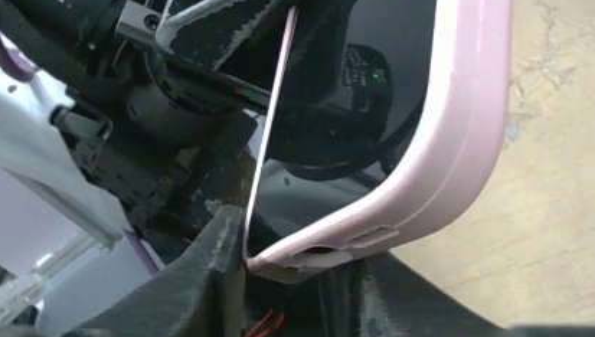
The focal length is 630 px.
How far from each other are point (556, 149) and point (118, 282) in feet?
1.575

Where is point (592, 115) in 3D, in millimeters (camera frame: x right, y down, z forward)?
(184, -33, 388)

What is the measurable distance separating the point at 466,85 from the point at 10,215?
1.021 m

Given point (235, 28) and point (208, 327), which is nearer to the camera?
point (208, 327)

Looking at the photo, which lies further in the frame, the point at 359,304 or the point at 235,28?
the point at 235,28

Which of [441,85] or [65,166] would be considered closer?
[441,85]

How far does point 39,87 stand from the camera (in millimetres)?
348

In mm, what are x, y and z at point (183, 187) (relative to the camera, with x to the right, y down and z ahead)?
(-64, 11, 354)

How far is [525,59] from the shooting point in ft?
1.545

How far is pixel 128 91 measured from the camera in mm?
304

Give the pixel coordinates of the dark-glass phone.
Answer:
(392, 72)

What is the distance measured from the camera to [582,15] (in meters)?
0.459

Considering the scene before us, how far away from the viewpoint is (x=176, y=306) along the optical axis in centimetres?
8.7

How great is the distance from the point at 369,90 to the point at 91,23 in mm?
199

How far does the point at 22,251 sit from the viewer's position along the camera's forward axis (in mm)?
1050

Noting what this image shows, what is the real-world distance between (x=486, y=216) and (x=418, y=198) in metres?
0.331

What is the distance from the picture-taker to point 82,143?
0.340 meters

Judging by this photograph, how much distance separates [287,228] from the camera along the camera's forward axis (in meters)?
0.111
